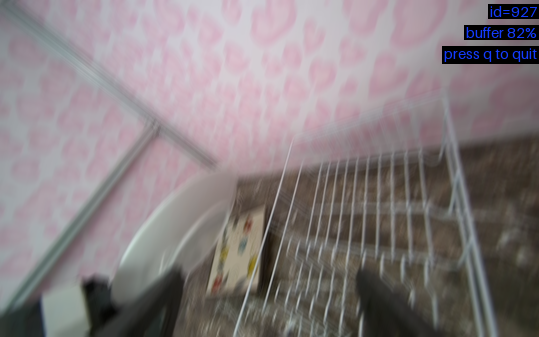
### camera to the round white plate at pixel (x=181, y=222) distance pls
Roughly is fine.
Looks like 203mm.

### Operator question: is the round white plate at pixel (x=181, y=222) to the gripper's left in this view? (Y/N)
Y

